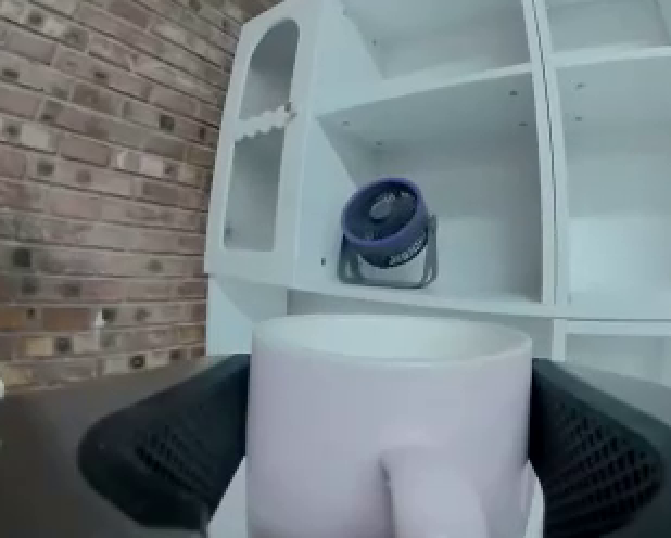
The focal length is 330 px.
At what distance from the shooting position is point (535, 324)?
596mm

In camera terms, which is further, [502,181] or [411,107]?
[502,181]

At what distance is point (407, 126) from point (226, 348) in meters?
0.66

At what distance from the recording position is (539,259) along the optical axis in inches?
21.40

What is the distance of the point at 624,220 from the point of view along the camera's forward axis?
43.9 centimetres

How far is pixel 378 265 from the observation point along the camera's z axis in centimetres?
57.7

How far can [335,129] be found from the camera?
2.010ft

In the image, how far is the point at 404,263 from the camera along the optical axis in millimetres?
561

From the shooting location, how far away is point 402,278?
1.900ft

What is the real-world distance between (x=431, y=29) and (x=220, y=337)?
921 millimetres

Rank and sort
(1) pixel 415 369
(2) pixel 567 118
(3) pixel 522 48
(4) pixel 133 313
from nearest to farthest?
(1) pixel 415 369 < (2) pixel 567 118 < (3) pixel 522 48 < (4) pixel 133 313

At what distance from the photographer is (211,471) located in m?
0.07

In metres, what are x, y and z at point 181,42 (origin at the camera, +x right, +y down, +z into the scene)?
(-0.441, -0.585, 0.731)

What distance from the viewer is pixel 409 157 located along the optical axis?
70.2cm

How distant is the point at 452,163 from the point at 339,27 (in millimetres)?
399

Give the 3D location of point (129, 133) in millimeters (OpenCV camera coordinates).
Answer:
(-501, -299, 690)

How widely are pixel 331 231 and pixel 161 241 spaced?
1.502 feet

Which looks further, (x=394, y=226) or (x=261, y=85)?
(x=261, y=85)

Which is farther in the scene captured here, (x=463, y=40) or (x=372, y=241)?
(x=463, y=40)

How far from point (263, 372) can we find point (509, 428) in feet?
0.18

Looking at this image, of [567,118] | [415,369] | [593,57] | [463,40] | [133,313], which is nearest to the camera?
[415,369]

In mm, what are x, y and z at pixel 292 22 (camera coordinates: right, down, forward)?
(-117, -543, 613)

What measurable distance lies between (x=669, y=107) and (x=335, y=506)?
658mm
